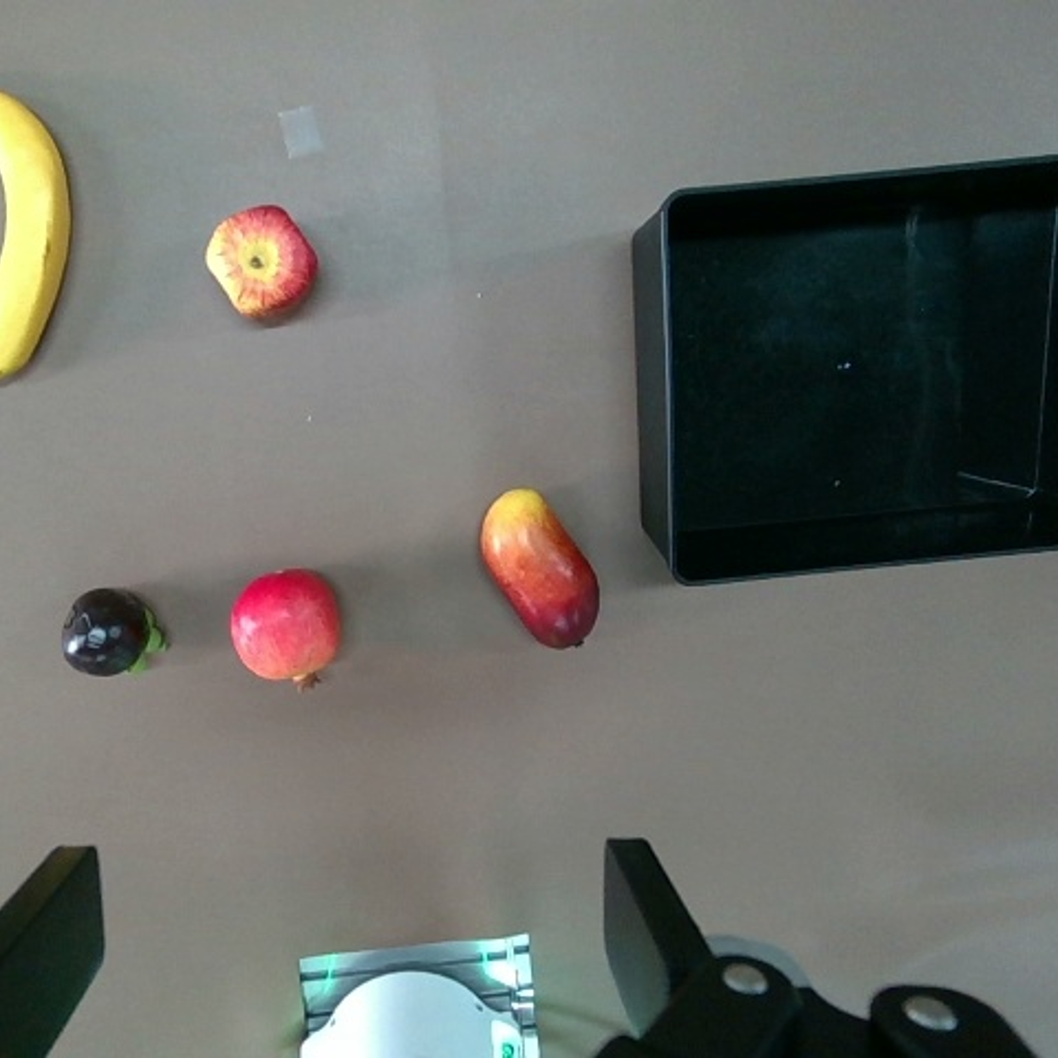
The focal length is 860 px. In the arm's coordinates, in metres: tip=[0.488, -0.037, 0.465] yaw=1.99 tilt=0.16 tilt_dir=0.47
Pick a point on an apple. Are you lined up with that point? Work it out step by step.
Apple: at (261, 254)
Going straight down, the gripper lands at: (392, 468)
Error right in the image ≈ -0.078 m
Error up in the image ≈ 0.145 m
Image right, in the arm's axes = (cos(yaw), sin(yaw)) = (cos(1.99), sin(1.99)) = (-0.407, 0.913)
Image up, in the arm's axes = (-sin(yaw), cos(yaw)) = (-0.913, -0.407)
Move = error right × image right + error up × image up = -0.078 × (-0.407, 0.913) + 0.145 × (-0.913, -0.407) = (-0.101, -0.130) m
New position = tip + move = (0.488, -0.037) + (-0.101, -0.130) = (0.387, -0.167) m
Distance to move = √((-0.101)² + (-0.130)²) = 0.165 m
Lined up (within 0.02 m)? 0.165 ≥ 0.02, so no
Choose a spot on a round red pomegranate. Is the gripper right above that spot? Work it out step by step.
Round red pomegranate: at (285, 622)
Going straight down, the gripper lands at: (392, 468)
Error right in the image ≈ -0.074 m
Error up in the image ≈ -0.092 m
Image right, in the arm's axes = (cos(yaw), sin(yaw)) = (cos(1.99), sin(1.99)) = (-0.407, 0.913)
Image up, in the arm's axes = (-sin(yaw), cos(yaw)) = (-0.913, -0.407)
Move = error right × image right + error up × image up = -0.074 × (-0.407, 0.913) + (-0.092) × (-0.913, -0.407) = (0.114, -0.030) m
New position = tip + move = (0.488, -0.037) + (0.114, -0.030) = (0.602, -0.067) m
Distance to move = √(0.114² + (-0.030)²) = 0.118 m
Lined up (within 0.02 m)? 0.118 ≥ 0.02, so no
